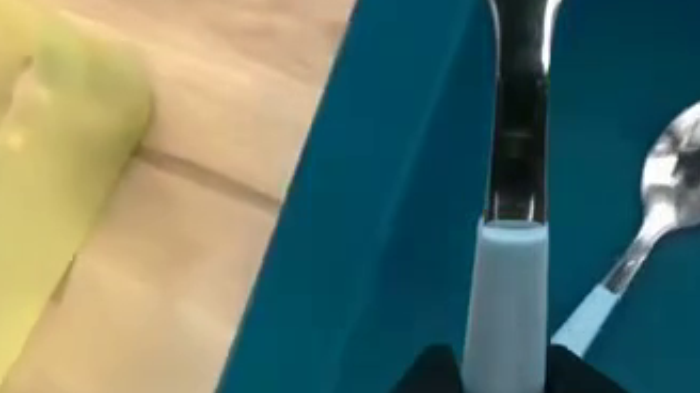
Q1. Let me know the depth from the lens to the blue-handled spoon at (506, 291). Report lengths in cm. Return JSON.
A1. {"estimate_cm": 8.8}

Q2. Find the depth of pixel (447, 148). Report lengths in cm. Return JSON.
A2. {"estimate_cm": 23.7}

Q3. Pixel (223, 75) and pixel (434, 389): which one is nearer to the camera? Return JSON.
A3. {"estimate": "pixel (434, 389)"}

